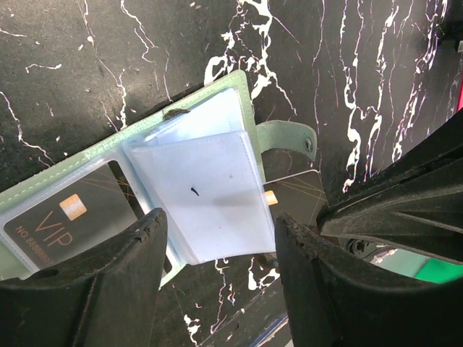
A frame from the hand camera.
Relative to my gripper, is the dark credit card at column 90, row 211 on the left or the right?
left
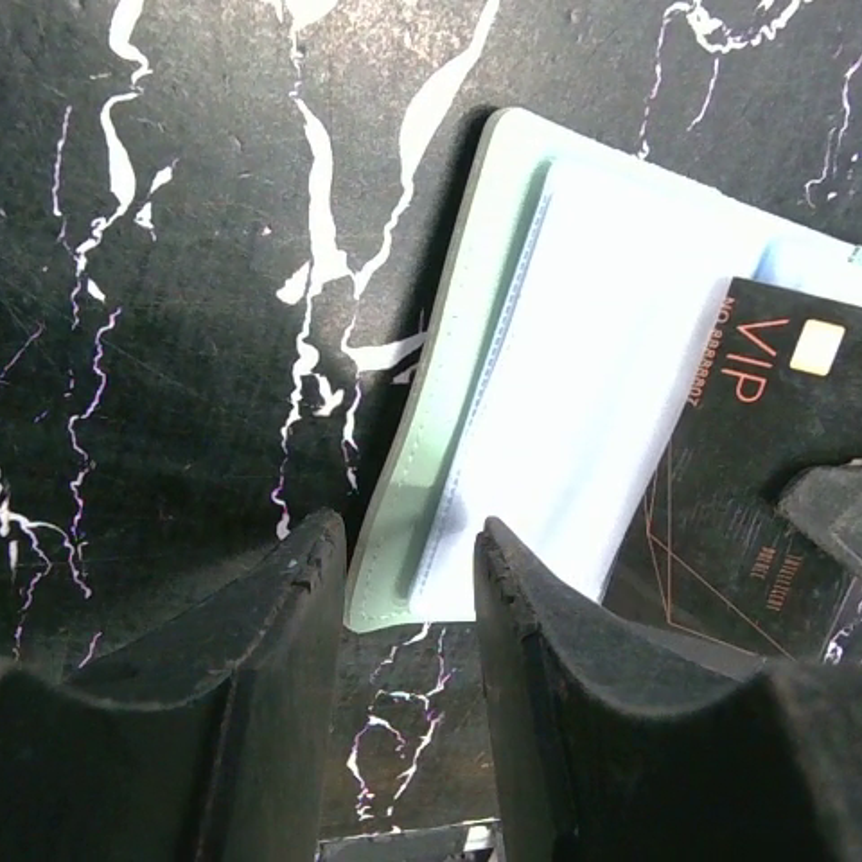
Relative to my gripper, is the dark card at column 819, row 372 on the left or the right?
right
